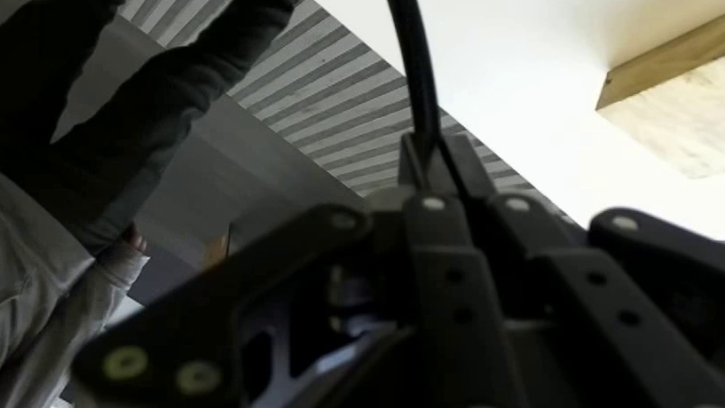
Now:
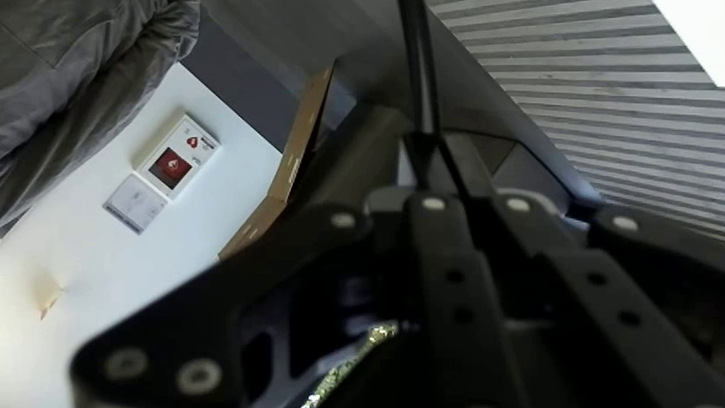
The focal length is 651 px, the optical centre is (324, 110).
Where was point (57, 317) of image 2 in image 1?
out of view
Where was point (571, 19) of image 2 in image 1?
hidden
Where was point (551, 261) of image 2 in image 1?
on the gripper
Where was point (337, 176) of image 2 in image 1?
hidden
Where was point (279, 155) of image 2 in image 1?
hidden
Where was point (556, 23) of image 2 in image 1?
hidden
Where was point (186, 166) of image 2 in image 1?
hidden
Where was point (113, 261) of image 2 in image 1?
out of view
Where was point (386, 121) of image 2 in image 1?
hidden
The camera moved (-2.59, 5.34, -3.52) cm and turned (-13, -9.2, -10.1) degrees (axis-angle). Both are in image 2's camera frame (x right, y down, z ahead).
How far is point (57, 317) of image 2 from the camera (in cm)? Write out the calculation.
Match in image 1: out of view, so can't triangulate
Depth by eye ≈ 475.0 cm
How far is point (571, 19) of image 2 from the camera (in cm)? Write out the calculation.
Match in image 1: hidden, so can't triangulate
Depth by eye ≈ 202.2 cm
